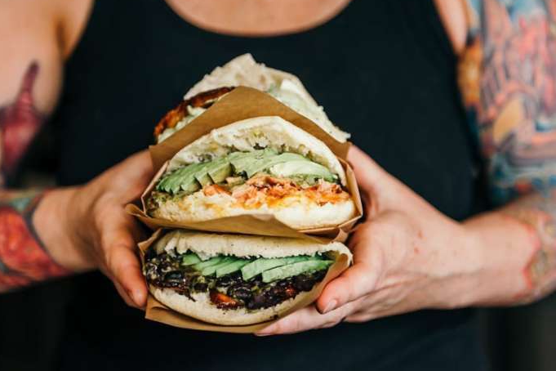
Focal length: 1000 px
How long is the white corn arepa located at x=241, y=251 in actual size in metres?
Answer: 0.120 m.
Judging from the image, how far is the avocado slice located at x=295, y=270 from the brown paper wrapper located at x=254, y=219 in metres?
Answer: 0.053 m.
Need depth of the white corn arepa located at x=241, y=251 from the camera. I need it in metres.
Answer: 0.592 m.
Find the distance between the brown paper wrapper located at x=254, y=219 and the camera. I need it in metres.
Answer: 0.557 m.
